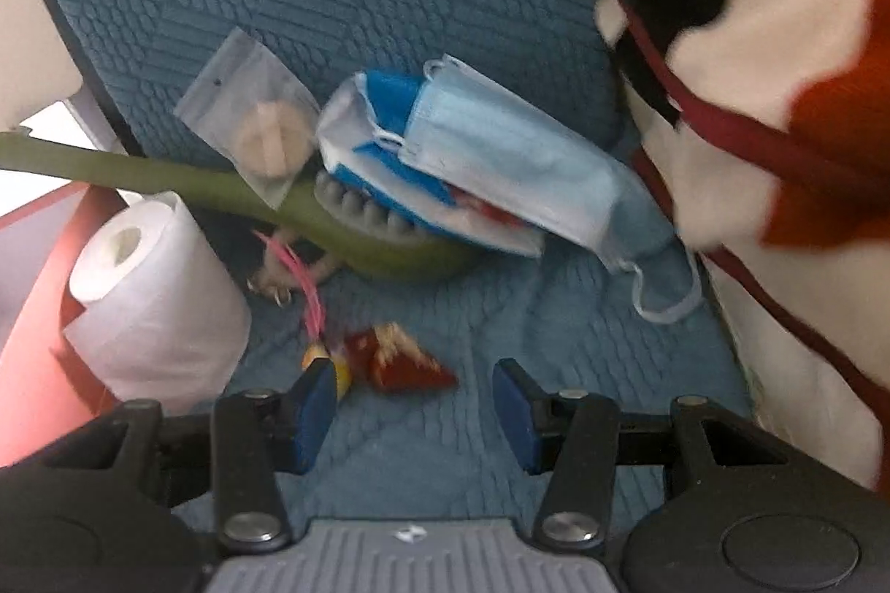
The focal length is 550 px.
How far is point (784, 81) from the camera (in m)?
0.124
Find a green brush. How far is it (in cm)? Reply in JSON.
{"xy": [333, 216], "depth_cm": 33.5}
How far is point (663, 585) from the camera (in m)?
0.044
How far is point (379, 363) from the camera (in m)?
0.293
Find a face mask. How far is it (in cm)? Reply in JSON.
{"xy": [471, 134], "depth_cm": 29.7}
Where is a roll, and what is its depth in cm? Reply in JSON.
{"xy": [163, 328], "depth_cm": 30.8}
